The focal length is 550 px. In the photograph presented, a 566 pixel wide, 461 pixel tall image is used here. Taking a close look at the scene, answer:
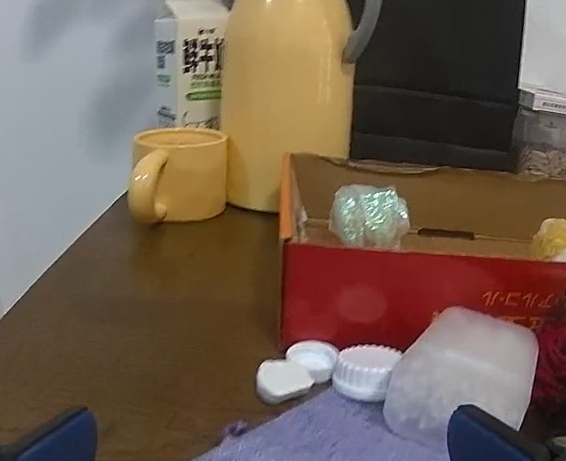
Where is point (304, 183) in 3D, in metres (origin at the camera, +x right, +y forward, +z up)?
(0.020, 0.519, 0.044)

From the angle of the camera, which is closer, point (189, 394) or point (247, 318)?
point (189, 394)

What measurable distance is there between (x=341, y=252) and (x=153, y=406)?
0.130 meters

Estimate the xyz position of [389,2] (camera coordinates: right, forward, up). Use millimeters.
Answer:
(132, 640, 285)

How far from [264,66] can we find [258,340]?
293 millimetres

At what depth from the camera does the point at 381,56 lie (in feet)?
2.167

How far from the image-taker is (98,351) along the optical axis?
1.041 feet

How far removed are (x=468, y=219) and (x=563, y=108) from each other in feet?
0.753

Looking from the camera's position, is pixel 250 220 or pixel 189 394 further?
pixel 250 220

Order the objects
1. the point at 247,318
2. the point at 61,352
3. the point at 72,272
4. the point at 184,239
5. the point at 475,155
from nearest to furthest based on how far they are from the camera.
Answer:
the point at 61,352 → the point at 247,318 → the point at 72,272 → the point at 184,239 → the point at 475,155

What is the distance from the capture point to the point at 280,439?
0.222 m

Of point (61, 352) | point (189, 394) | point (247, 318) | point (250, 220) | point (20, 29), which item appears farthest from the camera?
point (20, 29)

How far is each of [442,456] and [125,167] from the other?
0.721 m

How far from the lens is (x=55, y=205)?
2.837 ft

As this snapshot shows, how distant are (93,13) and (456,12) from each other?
0.518m

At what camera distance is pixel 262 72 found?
0.525 meters

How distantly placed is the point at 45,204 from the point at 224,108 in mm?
457

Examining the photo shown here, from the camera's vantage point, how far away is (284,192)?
38.4cm

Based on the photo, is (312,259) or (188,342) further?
(188,342)

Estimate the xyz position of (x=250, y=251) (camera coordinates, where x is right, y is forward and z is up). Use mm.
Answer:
(-28, 475, -18)

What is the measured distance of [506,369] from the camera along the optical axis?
9.32 inches

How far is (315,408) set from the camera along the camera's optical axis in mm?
262

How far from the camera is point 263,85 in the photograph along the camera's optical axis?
529 mm
